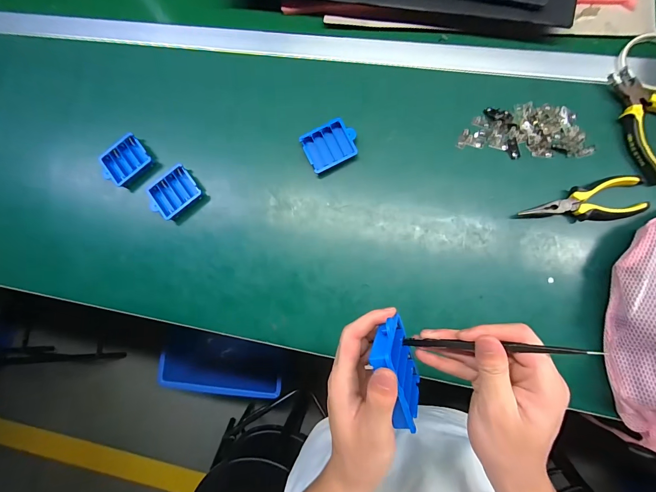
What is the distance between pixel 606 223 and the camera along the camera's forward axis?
421mm

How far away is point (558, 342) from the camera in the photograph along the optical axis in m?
0.42

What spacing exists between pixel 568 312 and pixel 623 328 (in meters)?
0.06

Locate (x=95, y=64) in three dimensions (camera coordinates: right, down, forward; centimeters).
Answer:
(-39.7, -31.0, 54.4)

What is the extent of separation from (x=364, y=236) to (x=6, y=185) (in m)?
0.61

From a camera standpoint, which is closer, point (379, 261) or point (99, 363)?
point (379, 261)

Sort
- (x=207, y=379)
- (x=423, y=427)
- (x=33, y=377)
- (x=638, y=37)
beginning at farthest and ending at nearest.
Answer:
(x=33, y=377)
(x=207, y=379)
(x=638, y=37)
(x=423, y=427)

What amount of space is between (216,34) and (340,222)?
0.37m

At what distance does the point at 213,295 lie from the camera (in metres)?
0.48

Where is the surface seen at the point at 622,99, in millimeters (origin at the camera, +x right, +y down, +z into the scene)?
(397, -197, 429)

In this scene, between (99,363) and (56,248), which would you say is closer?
(56,248)

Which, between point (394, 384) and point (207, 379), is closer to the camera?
point (394, 384)

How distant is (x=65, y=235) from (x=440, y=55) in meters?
0.65

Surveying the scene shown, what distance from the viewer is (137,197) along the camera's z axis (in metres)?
0.52

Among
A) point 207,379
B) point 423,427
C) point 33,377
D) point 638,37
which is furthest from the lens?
point 33,377

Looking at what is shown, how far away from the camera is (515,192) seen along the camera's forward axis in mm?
445

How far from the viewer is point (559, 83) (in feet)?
1.47

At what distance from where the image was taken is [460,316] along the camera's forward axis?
0.43m

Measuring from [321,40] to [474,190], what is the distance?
332mm

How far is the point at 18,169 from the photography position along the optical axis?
54.3 cm

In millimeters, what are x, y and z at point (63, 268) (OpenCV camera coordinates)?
(-415, 35, 499)

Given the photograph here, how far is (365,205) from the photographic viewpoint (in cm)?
46.7

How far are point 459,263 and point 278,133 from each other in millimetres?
337
